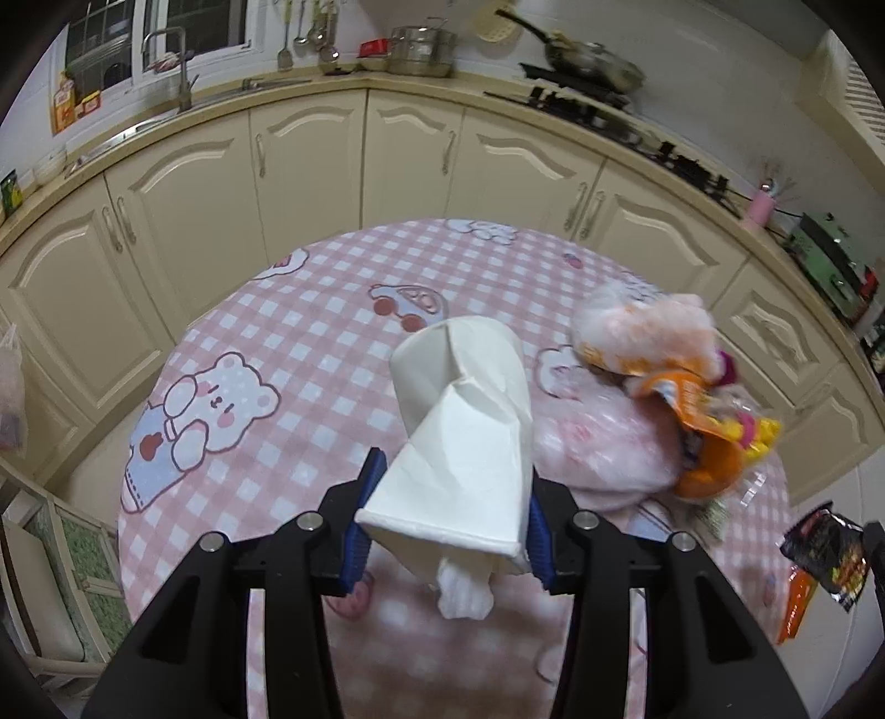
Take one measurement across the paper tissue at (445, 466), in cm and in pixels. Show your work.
Real span ≈ 3.5 cm
Edges: (391, 464), (531, 470)
Apparent span = √((531 − 391)² + (470 − 464)²) = 140 px
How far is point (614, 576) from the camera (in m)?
0.053
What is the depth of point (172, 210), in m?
0.603
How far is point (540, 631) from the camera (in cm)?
13.2
